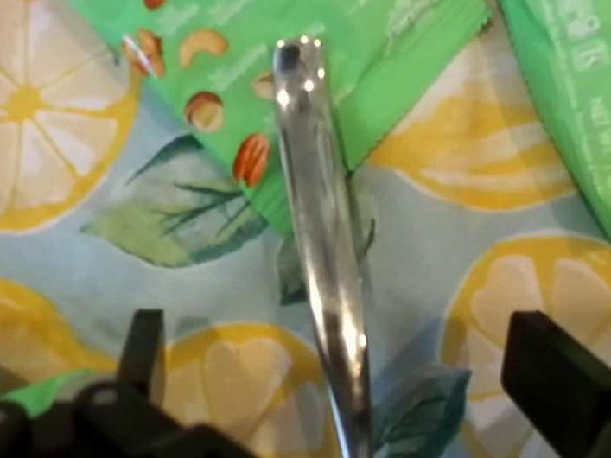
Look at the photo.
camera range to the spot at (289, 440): 0.174 meters
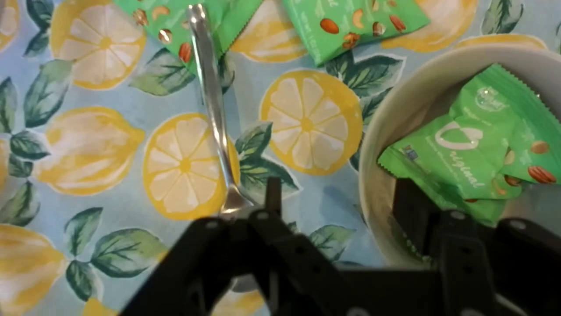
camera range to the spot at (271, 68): 0.243 meters
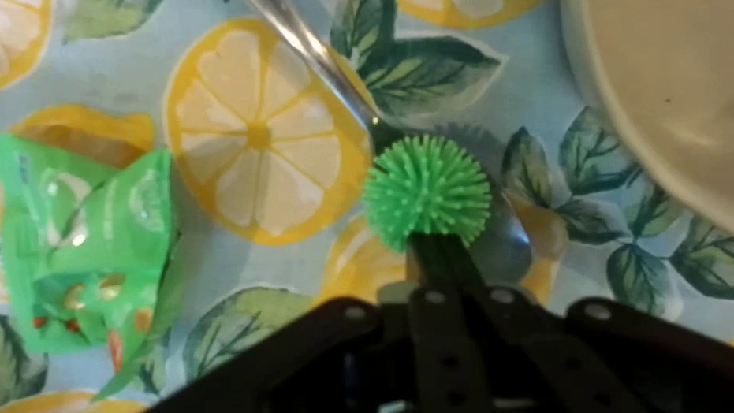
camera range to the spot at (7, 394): 0.211 meters
